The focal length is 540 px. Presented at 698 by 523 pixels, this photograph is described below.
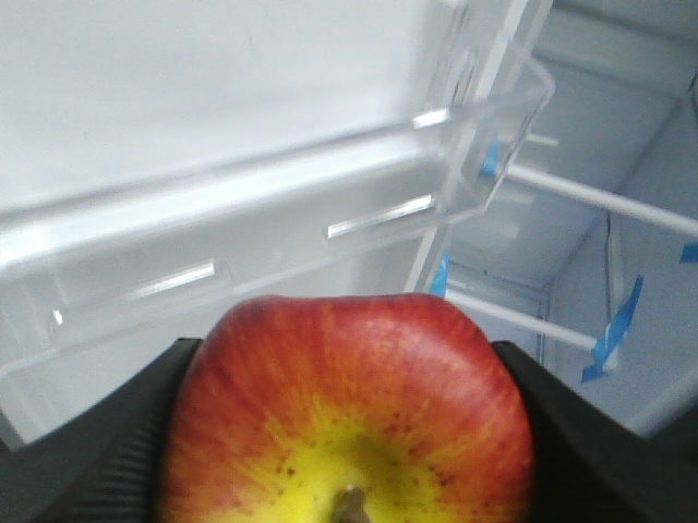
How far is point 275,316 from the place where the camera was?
95mm

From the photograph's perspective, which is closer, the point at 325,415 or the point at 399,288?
the point at 325,415

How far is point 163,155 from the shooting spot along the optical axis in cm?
28.0

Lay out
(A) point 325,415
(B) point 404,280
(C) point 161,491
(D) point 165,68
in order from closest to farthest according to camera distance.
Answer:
(C) point 161,491
(A) point 325,415
(D) point 165,68
(B) point 404,280

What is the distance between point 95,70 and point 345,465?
227 mm

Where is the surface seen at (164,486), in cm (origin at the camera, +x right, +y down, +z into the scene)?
(-2.2, 2.8, 6.4)

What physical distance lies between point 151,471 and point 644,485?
6.1 centimetres

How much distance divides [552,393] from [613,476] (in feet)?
0.076

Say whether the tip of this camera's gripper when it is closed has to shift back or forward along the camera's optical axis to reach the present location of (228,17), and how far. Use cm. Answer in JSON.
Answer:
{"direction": "forward", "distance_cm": 13.1}

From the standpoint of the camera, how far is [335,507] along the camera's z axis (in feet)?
0.295

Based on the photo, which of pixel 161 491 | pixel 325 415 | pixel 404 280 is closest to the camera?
pixel 161 491

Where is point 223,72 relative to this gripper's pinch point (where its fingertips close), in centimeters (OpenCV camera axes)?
(-6.6, -11.9, 15.3)

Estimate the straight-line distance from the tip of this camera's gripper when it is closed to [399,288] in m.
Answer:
0.435

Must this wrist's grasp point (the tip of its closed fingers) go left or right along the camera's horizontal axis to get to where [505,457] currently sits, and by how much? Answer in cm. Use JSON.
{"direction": "right", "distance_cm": 2.1}

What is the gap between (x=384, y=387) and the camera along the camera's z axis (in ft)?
0.271

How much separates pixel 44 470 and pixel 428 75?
1.037 feet

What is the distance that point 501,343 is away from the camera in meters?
0.105

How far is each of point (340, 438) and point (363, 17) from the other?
261mm

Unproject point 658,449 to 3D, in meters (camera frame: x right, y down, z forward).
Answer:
(0.043, 0.028, 0.077)

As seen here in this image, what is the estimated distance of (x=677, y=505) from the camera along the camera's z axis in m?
0.062

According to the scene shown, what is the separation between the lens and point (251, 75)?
28.3 centimetres

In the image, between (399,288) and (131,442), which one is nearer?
(131,442)

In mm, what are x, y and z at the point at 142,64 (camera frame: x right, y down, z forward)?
(-100, -87, 255)

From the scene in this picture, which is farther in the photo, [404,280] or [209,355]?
[404,280]

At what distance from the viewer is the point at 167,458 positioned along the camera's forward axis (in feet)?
0.235

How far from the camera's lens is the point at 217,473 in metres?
0.072
